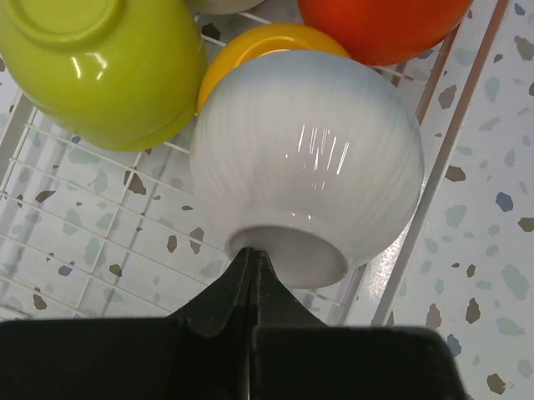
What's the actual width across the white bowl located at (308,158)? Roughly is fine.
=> 9 cm
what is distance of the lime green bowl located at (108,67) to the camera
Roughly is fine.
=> 16 cm
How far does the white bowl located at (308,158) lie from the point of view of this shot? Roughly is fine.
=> 11 cm
